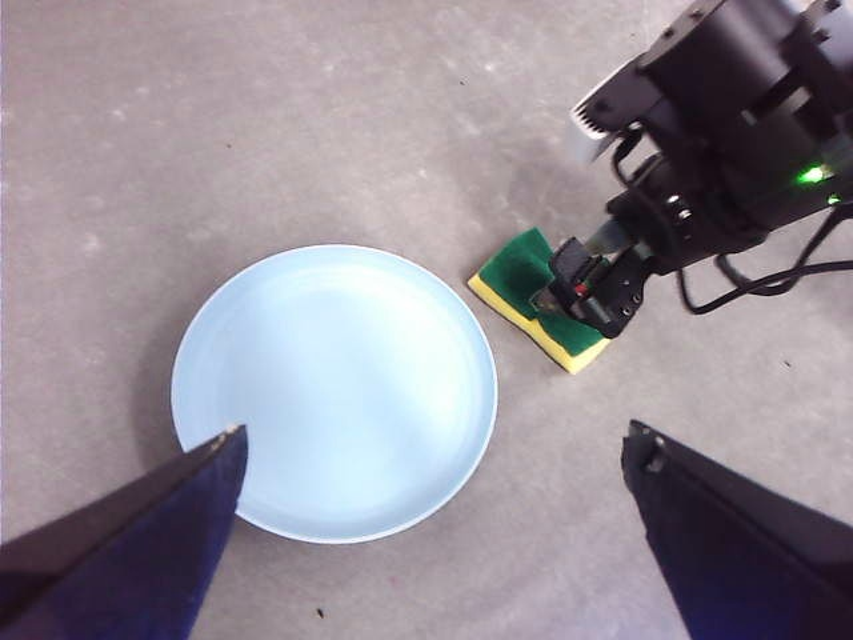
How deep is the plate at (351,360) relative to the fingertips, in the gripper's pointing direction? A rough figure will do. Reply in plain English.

26 cm along the approach axis.

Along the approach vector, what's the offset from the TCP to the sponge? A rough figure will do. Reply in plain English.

30 cm more.

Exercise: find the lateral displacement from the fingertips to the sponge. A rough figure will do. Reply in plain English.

6 cm to the right, more or less.

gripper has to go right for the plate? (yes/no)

No.

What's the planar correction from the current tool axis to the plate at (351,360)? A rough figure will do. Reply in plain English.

Move the gripper 6 cm to the left and 10 cm down.

